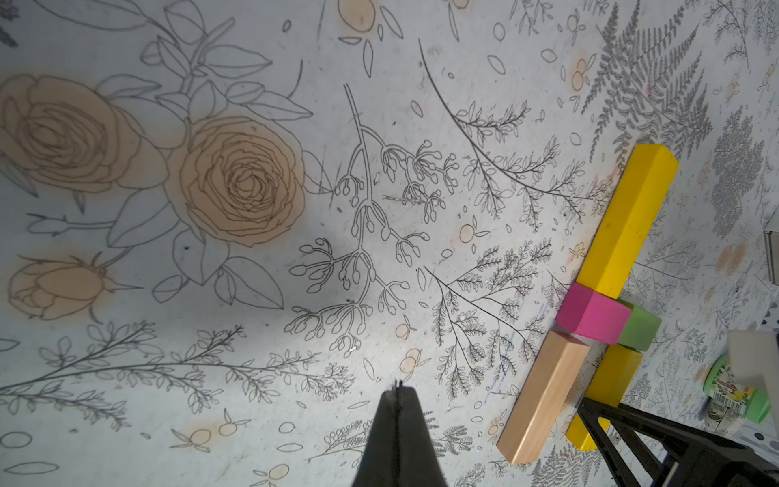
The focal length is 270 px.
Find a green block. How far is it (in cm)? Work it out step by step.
Pixel: (642, 325)
Opposite edges: (623, 345), (640, 308)
Span in pixels = sqrt((640 - 623)^2 + (345 - 308)^2) = 41 px
Actual span: about 3.1 cm
Distance from the camera = focal length * actual span / span in pixels = 270 * 3.1 / 41 = 20.4 cm
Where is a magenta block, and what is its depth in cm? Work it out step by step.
Pixel: (590, 315)
Opposite edges: (584, 336), (602, 294)
Span in pixels = sqrt((602 - 584)^2 + (336 - 294)^2) = 46 px
Actual span: about 2.9 cm
Distance from the camera = focal length * actual span / span in pixels = 270 * 2.9 / 46 = 17.0 cm
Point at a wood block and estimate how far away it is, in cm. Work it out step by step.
Pixel: (564, 352)
Opposite edges: (511, 464), (571, 335)
Span in pixels = sqrt((571 - 511)^2 + (464 - 335)^2) = 142 px
Actual span: about 10.0 cm
Distance from the camera = focal length * actual span / span in pixels = 270 * 10.0 / 142 = 19.0 cm
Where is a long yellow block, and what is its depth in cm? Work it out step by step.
Pixel: (653, 166)
Opposite edges: (607, 208), (650, 227)
Span in pixels = sqrt((650 - 607)^2 + (227 - 208)^2) = 47 px
Actual span: about 3.2 cm
Distance from the camera = focal length * actual span / span in pixels = 270 * 3.2 / 47 = 18.4 cm
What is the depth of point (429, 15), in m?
0.101
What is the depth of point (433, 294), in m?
0.140
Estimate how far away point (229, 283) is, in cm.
9.7
